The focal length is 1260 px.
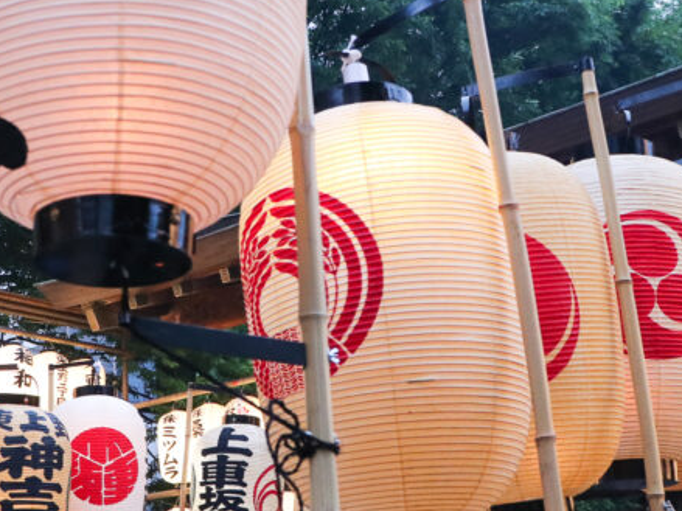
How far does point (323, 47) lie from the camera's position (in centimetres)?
1899

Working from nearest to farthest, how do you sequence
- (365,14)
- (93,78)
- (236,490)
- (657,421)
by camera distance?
(93,78) < (657,421) < (236,490) < (365,14)

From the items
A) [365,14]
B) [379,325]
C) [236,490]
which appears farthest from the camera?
[365,14]

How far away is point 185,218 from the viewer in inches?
92.1

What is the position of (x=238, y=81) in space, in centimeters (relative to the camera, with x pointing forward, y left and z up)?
(229, 19, 32)

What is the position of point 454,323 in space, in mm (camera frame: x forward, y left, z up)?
(3329, -291, -179)

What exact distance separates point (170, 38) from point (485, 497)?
1.73 m

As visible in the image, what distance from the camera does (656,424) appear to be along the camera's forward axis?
418 centimetres

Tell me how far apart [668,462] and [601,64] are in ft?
54.9

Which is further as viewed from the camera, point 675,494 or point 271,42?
point 675,494

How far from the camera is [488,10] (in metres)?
19.4

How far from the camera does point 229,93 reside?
2.29 m

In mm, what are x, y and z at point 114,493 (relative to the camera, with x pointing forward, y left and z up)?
(9493, 1738, -1827)

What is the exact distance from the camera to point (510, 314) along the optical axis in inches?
135

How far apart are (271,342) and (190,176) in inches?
13.7

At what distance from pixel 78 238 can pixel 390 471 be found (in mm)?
1370

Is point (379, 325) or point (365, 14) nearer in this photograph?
point (379, 325)

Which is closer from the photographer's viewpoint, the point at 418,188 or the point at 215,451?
the point at 418,188

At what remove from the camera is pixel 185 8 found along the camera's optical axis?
2.19 meters

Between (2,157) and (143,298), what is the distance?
7485 millimetres

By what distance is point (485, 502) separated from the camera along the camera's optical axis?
135 inches

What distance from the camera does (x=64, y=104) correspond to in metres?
2.18

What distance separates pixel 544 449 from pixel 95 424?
681cm
